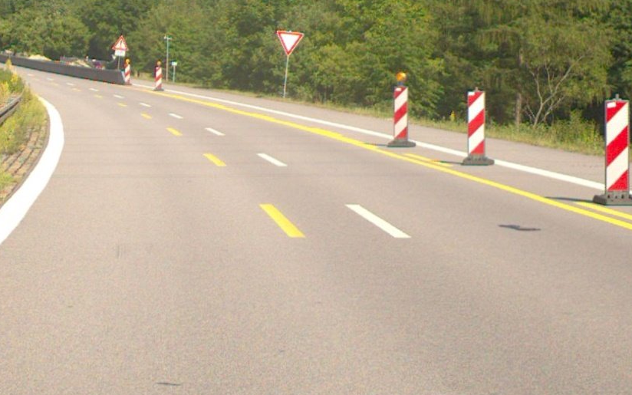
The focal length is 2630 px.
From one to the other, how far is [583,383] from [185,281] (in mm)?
6463

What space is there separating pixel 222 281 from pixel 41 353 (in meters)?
4.92

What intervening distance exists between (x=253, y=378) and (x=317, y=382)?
39cm

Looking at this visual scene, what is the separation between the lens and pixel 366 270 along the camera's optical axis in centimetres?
2030

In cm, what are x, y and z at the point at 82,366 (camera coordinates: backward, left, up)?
(-1398, 124, -89)

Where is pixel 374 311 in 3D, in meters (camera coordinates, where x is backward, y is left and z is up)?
(-17.20, -0.38, -0.73)

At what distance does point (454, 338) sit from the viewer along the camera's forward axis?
15.4 meters

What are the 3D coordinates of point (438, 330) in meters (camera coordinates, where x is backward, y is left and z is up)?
(-15.81, -0.73, -0.79)

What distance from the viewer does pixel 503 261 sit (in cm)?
2155

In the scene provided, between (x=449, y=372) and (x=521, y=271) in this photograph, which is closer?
(x=449, y=372)

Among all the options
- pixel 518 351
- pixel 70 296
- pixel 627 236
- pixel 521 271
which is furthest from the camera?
pixel 627 236

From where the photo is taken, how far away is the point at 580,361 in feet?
46.6

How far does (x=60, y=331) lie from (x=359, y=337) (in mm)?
1767

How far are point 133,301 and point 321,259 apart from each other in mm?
4264

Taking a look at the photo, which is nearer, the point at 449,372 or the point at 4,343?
the point at 449,372

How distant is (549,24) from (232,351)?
65.7m

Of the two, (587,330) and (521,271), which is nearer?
(587,330)

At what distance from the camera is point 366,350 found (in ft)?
48.2

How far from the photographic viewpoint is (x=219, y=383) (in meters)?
13.2

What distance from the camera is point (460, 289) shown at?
1883cm

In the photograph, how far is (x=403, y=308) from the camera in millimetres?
17317

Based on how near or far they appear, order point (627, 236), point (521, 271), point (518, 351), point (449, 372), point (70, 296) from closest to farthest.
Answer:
1. point (449, 372)
2. point (518, 351)
3. point (70, 296)
4. point (521, 271)
5. point (627, 236)

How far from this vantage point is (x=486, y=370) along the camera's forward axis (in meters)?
13.9
